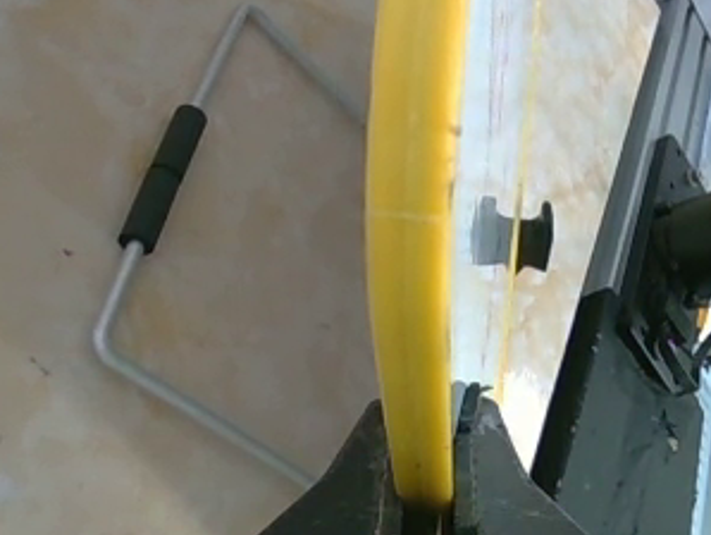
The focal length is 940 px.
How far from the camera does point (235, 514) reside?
0.896 feet

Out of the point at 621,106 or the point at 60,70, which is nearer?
the point at 60,70

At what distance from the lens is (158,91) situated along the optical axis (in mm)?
296

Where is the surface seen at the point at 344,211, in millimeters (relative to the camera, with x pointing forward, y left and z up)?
(351, 3, 21)

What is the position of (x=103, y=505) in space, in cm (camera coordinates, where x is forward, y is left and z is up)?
(24.2, 6.4, -6.1)

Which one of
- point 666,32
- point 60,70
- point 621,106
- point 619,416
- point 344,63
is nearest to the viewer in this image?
point 60,70

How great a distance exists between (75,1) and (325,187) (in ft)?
0.352

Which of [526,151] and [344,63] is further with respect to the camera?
[526,151]

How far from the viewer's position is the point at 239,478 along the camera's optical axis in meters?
0.278

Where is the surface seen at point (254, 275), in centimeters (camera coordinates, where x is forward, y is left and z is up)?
(30.6, 3.2, -0.3)

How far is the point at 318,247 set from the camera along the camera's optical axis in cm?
33.4

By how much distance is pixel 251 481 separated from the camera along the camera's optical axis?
0.281 m

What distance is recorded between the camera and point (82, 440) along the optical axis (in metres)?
0.243

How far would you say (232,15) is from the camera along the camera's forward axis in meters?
0.332

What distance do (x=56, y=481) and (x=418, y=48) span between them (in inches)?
7.67

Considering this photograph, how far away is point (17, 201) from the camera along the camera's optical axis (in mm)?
248

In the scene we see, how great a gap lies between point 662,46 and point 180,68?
503 mm

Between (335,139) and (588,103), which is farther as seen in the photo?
(588,103)

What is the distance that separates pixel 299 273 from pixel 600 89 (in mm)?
334

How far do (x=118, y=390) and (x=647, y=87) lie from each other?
19.88 inches

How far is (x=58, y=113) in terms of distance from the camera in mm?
265

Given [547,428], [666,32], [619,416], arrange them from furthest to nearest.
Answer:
1. [666,32]
2. [619,416]
3. [547,428]

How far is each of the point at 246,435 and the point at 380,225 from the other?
21.7 cm
